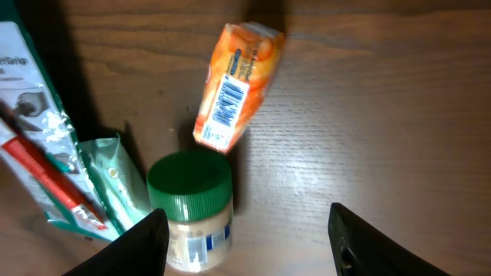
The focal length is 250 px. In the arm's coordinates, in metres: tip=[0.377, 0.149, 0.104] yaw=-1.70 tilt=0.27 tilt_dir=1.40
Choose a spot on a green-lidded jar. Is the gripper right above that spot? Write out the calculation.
Green-lidded jar: at (189, 175)
Where the gripper would land: (283, 124)
Gap right in the image ≈ -0.064 m
Gap up in the image ≈ -0.035 m
Image right, in the arm's axes = (cos(yaw), sin(yaw)) = (cos(-1.70), sin(-1.70)) = (-0.129, -0.992)
Image up, in the arm's axes = (-sin(yaw), cos(yaw)) = (0.992, -0.129)
Move = gap right × image right + gap up × image up = -0.064 × (-0.129, -0.992) + (-0.035) × (0.992, -0.129) = (-0.026, 0.068) m
Goal = tip + move = (0.377, 0.149) + (-0.026, 0.068) = (0.351, 0.217) m
Distance to move = √((-0.026)² + 0.068²) = 0.073 m
Lined up (within 0.02 m)? 0.073 ≥ 0.02, so no
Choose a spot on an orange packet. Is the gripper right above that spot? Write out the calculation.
Orange packet: at (249, 45)
Where the gripper would land: (283, 124)
Gap right in the image ≈ -0.014 m
Gap up in the image ≈ 0.062 m
Image right, in the arm's axes = (cos(yaw), sin(yaw)) = (cos(-1.70), sin(-1.70)) = (-0.129, -0.992)
Image up, in the arm's axes = (-sin(yaw), cos(yaw)) = (0.992, -0.129)
Move = gap right × image right + gap up × image up = -0.014 × (-0.129, -0.992) + 0.062 × (0.992, -0.129) = (0.063, 0.006) m
Goal = tip + move = (0.377, 0.149) + (0.063, 0.006) = (0.440, 0.155) m
Distance to move = √(0.063² + 0.006²) = 0.063 m
Lined up (within 0.02 m)? 0.063 ≥ 0.02, so no
